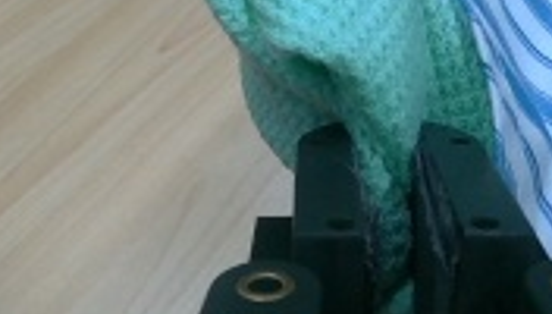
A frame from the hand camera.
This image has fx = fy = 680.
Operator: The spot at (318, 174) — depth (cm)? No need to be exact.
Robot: 10 cm
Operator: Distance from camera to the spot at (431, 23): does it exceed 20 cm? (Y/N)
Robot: N
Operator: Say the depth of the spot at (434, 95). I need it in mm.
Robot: 115 mm
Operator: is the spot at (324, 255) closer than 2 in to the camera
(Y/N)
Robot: N
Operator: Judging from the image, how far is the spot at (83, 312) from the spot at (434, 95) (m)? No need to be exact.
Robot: 0.19 m
